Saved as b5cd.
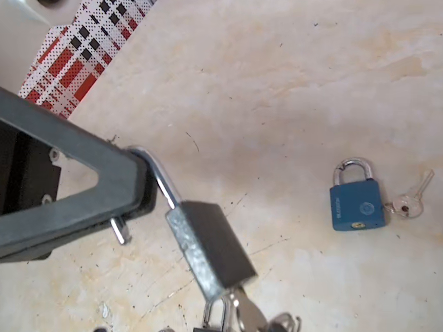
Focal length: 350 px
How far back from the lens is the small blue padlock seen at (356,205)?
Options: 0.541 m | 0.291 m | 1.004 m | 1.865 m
0.291 m
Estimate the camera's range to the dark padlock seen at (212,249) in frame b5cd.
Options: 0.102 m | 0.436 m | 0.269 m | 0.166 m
0.102 m
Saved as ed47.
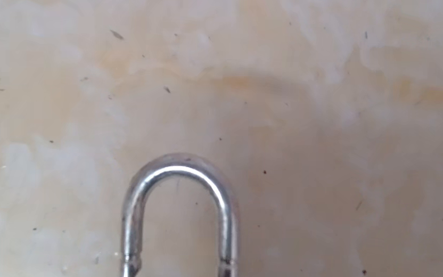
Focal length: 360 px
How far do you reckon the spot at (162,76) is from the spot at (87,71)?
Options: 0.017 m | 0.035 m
0.035 m
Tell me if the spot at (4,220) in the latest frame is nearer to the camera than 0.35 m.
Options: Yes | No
Yes
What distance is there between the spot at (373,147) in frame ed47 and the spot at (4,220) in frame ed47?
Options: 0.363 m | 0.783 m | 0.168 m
0.168 m
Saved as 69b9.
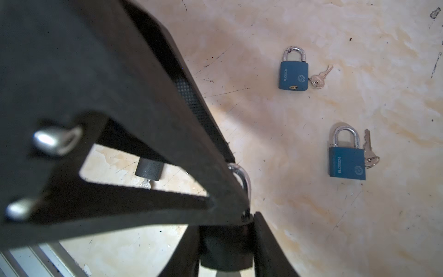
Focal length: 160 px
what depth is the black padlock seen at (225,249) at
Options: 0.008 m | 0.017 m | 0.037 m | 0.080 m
0.080 m
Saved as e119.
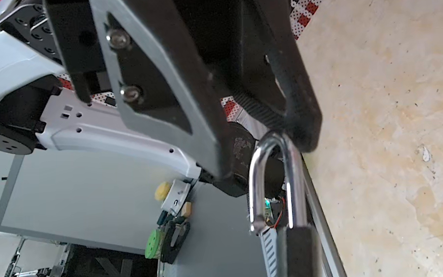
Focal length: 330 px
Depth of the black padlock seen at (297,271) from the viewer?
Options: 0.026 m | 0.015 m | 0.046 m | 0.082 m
0.082 m
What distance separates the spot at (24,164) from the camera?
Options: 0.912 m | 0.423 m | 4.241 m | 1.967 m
0.912 m
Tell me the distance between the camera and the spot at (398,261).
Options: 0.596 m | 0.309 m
0.309 m
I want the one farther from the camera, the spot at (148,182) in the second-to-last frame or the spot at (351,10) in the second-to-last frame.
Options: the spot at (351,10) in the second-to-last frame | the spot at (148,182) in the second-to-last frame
the spot at (351,10) in the second-to-last frame
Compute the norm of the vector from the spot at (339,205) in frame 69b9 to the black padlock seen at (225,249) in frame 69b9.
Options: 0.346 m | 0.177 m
0.177 m
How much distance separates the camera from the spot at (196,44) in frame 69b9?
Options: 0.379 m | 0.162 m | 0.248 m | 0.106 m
0.248 m
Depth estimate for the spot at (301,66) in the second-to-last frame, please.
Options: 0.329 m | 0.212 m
0.212 m
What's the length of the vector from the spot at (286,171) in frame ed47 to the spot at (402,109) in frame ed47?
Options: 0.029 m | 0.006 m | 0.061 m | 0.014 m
0.061 m
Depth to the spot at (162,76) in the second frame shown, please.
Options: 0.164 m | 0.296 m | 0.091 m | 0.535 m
0.164 m
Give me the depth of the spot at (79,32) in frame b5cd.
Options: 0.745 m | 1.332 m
0.745 m
